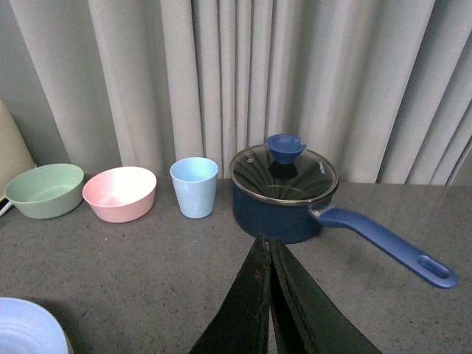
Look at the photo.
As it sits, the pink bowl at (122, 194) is 0.045m tall.
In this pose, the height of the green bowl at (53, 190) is 0.041m.
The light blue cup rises 0.083m from the tabletop.
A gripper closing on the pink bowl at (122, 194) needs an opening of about 0.114m.
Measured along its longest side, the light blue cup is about 0.106m.
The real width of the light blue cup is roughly 0.064m.
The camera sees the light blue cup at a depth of 0.521m.
